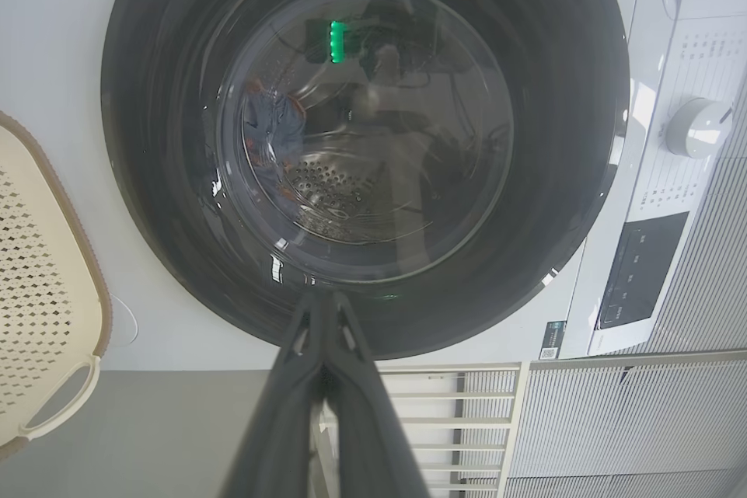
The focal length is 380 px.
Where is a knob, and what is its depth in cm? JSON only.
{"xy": [698, 131], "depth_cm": 35.2}
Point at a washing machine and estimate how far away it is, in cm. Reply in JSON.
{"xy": [415, 135], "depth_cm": 39.1}
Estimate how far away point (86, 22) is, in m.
0.341
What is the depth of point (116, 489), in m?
0.643
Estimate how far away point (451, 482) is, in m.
2.112
